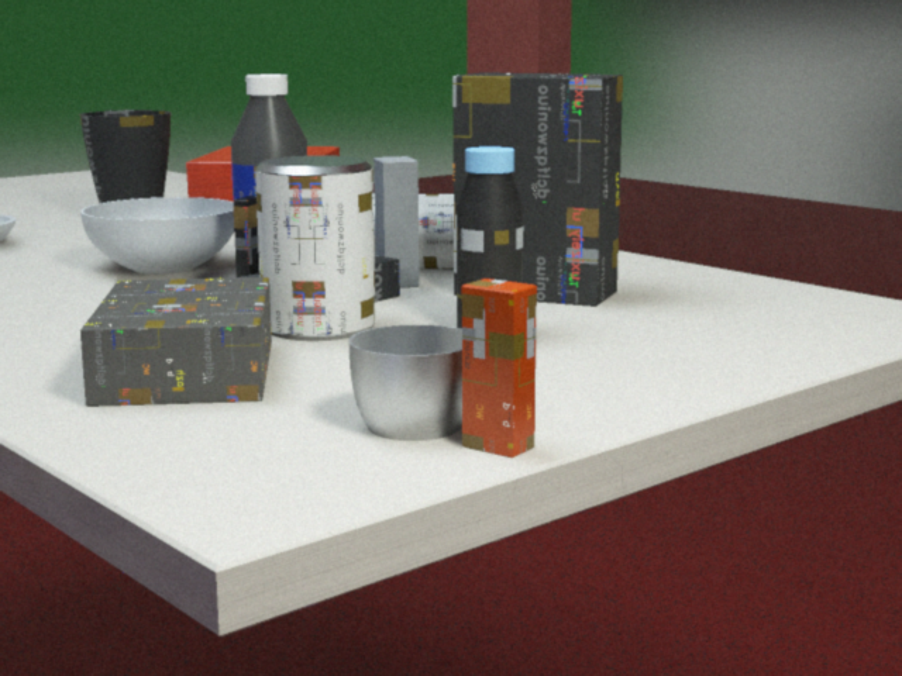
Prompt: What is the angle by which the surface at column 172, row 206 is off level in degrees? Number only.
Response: 83

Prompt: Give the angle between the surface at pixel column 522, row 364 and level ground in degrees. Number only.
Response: 90

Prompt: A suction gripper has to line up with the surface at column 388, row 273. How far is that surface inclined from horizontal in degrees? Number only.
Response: 90

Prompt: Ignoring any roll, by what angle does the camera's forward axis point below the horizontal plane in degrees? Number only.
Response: 14

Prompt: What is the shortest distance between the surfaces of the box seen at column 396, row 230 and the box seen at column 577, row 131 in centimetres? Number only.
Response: 4

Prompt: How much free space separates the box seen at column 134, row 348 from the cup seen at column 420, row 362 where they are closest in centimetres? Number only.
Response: 6

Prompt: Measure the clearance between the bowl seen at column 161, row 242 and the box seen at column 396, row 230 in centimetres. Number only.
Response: 12

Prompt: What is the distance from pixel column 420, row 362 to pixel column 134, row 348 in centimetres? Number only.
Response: 17

